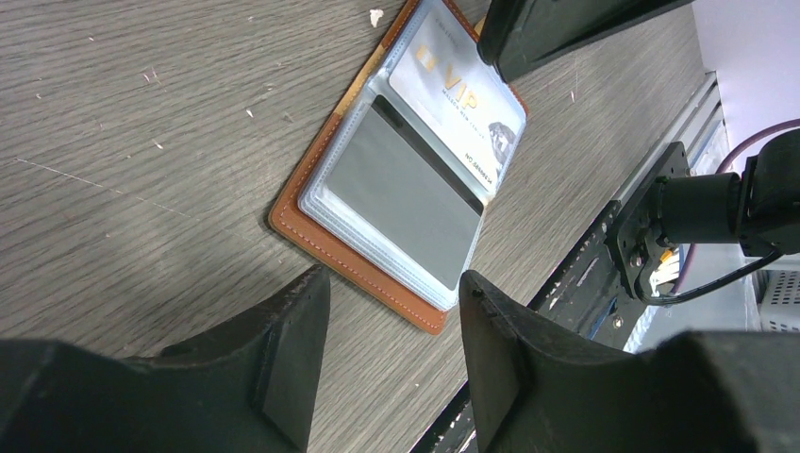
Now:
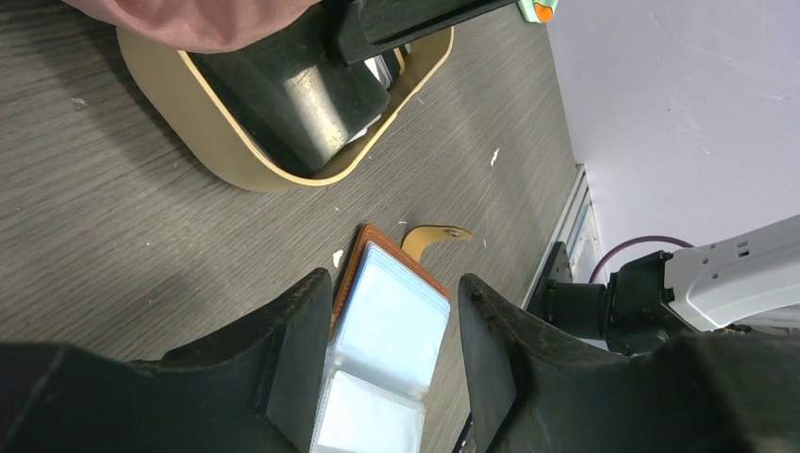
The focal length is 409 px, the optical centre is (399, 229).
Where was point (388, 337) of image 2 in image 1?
[434, 119]
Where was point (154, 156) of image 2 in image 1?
out of view
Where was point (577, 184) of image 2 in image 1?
[706, 91]
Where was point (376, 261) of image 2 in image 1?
[422, 25]
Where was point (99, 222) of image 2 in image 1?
out of view
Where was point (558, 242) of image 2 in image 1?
[674, 142]
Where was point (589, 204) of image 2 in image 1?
[721, 120]
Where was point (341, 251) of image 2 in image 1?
[380, 10]
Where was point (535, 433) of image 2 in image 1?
on the gripper
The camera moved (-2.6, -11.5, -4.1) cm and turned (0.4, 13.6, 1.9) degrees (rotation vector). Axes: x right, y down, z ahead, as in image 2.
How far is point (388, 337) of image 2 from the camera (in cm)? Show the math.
Match in image 1: (434, 119)
Lens distortion: small
With the camera's turn undone = (434, 119) rotated by (-0.4, -13.6, -1.9) degrees = (333, 122)
Parallax in y = 122 - 337 = -215 px
Pixels from centre = 122 - 229 = -107 px
Depth = (focal length * move down - pixels from centre * move ahead) / parallax = (409 * (-11.5) - (-107) * (-4.1)) / (-215) = (-4703.5 - 438.7) / (-215) = -5142.2 / (-215) = 23.9 cm
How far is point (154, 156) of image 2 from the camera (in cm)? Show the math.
Match in image 1: out of view, so can't triangulate
Depth by eye ~ 15.4 cm
